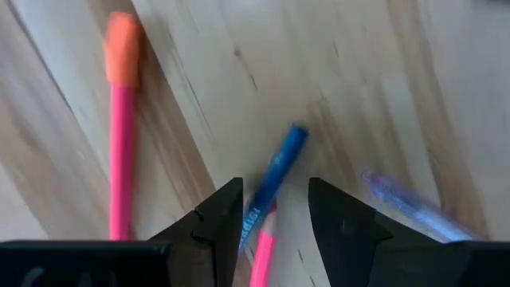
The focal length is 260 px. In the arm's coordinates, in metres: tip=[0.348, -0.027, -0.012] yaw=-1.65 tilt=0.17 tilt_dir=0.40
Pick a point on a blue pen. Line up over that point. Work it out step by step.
Blue pen: at (284, 158)
Spot straight below the gripper: (280, 191)
Offset right in the picture ~ 0.002 m
Offset up in the picture ~ 0.015 m
Picture right, in the arm's axes = (cos(yaw), sin(yaw)) = (cos(-1.65), sin(-1.65)) = (-0.079, -0.997)
Picture up, in the arm's axes = (-sin(yaw), cos(yaw)) = (0.997, -0.079)
Move = offset right * picture right + offset up * picture up = 0.002 * (-0.079, -0.997) + 0.015 * (0.997, -0.079) = (0.015, -0.003) m
Target = tip + move = (0.348, -0.027) + (0.015, -0.003) = (0.363, -0.030) m
Distance to move = sqrt(0.015**2 + (-0.003)**2) = 0.015 m
Already lined up (within 0.02 m)? 0.015 < 0.02, so yes
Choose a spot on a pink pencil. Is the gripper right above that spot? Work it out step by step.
Pink pencil: at (260, 268)
Spot straight below the gripper: (280, 191)
Offset right in the picture ~ -0.008 m
Offset up in the picture ~ -0.037 m
Picture right, in the arm's axes = (cos(yaw), sin(yaw)) = (cos(-1.65), sin(-1.65)) = (-0.079, -0.997)
Picture up, in the arm's axes = (-sin(yaw), cos(yaw)) = (0.997, -0.079)
Move = offset right * picture right + offset up * picture up = -0.008 * (-0.079, -0.997) + (-0.037) * (0.997, -0.079) = (-0.036, 0.011) m
Target = tip + move = (0.348, -0.027) + (-0.036, 0.011) = (0.312, -0.016) m
Distance to move = sqrt((-0.036)**2 + 0.011**2) = 0.038 m
Lined up (within 0.02 m)? 0.038 >= 0.02, so no
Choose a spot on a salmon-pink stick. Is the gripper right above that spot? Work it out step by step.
Salmon-pink stick: at (123, 33)
Spot straight below the gripper: (280, 191)
Offset right in the picture ~ -0.059 m
Offset up in the picture ~ 0.064 m
Picture right, in the arm's axes = (cos(yaw), sin(yaw)) = (cos(-1.65), sin(-1.65)) = (-0.079, -0.997)
Picture up, in the arm's axes = (-sin(yaw), cos(yaw)) = (0.997, -0.079)
Move = offset right * picture right + offset up * picture up = -0.059 * (-0.079, -0.997) + 0.064 * (0.997, -0.079) = (0.068, 0.054) m
Target = tip + move = (0.348, -0.027) + (0.068, 0.054) = (0.416, 0.027) m
Distance to move = sqrt(0.068**2 + 0.054**2) = 0.087 m
Lined up (within 0.02 m)? 0.087 >= 0.02, so no
